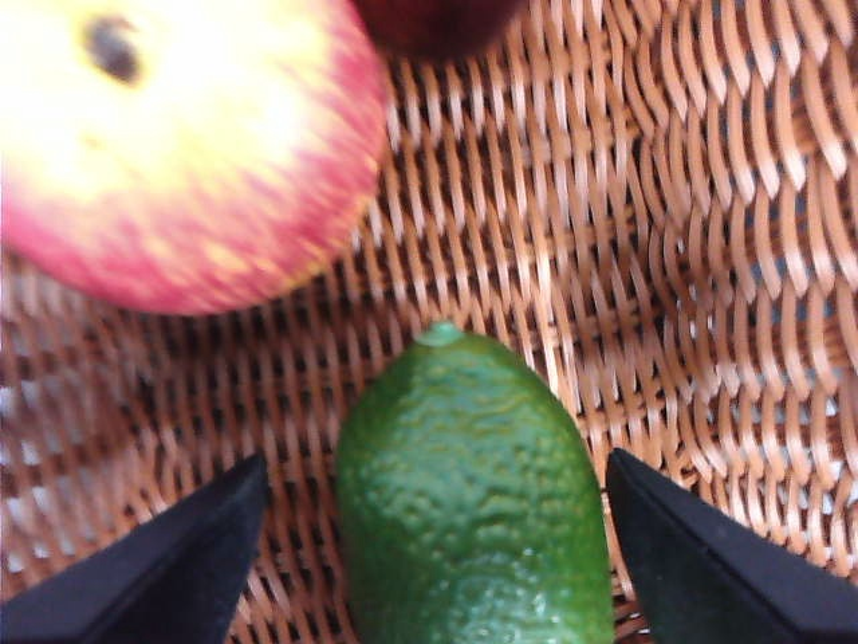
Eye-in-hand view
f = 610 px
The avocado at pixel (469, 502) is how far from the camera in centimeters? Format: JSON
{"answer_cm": 10}

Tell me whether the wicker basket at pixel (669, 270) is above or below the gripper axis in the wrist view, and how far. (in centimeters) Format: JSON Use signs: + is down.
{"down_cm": -3}

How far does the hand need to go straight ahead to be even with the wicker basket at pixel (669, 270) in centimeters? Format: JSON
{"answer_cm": 4}

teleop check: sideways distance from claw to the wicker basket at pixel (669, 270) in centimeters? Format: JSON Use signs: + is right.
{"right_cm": 6}

